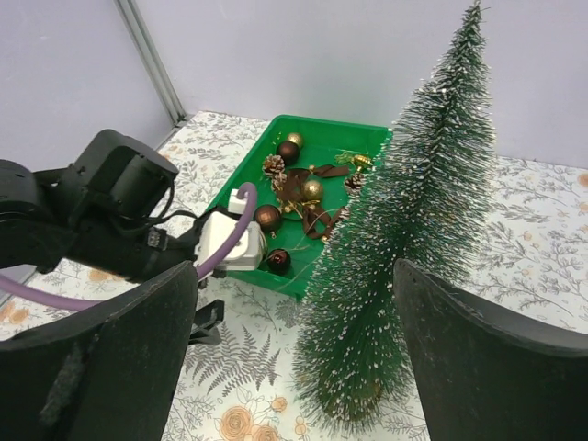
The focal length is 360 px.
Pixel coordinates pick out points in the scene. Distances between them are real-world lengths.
Question: Distance between point (175, 245) and point (281, 415) please
A rough figure will do. Tell me briefly.
Answer: Best guess: 25 cm.

Question: Depth of point (295, 377) from the viewer? A rough figure will do. Answer in a sentence.
Answer: That's 46 cm.

Question: What depth does the camera see point (289, 96) at? A rough figure will do. Tell me briefly.
Answer: 77 cm, roughly.

Question: distance from camera to point (175, 245)? A rough figure will do. Tell me briefly.
Answer: 36 cm, roughly.

